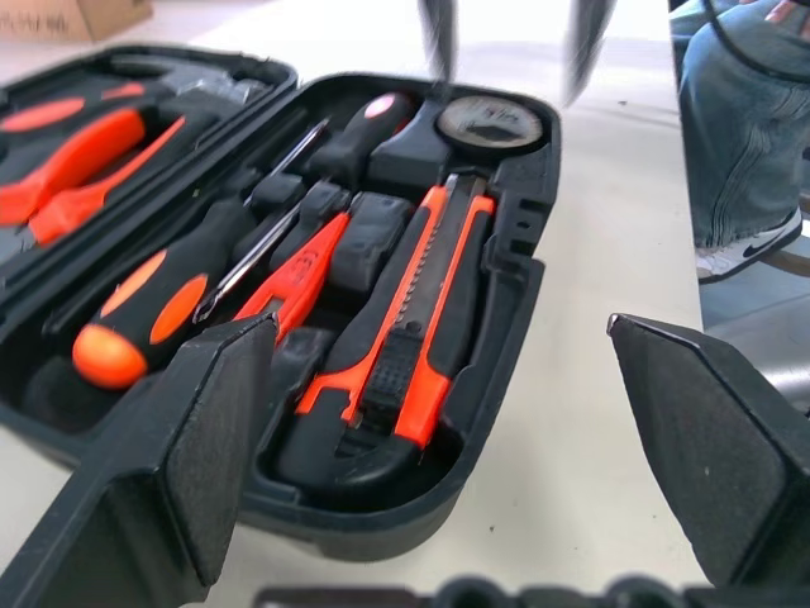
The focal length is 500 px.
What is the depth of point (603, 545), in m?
0.126
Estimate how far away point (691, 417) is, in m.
0.075
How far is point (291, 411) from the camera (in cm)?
13.6
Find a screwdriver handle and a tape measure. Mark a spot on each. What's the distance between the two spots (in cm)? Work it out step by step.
Screwdriver handle: pixel (142, 323), depth: about 15.3 cm
Tape measure: pixel (485, 126), depth: about 24.4 cm
Offset in the image plane: about 15.2 cm
Depth offset = 24.4 - 15.3 = 9.1 cm
Total distance = sqrt(offset in the image plane^2 + depth offset^2) = sqrt(15.2^2 + 9.1^2) = 17.7 cm
